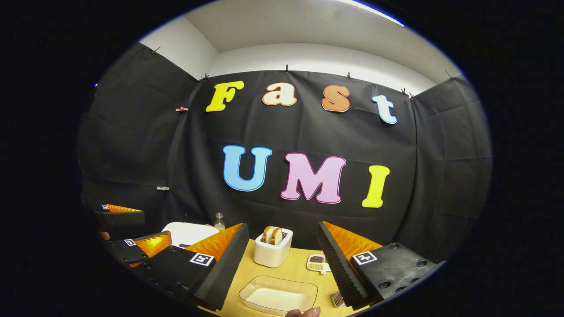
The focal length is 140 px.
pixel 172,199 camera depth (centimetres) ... 75.1
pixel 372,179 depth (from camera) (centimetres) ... 73.3
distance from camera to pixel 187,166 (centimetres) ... 81.3
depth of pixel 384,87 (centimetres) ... 79.2
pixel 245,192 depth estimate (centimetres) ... 82.7
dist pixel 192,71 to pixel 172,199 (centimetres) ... 122.9
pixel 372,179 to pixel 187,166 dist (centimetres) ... 120.2
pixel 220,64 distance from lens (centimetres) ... 98.7
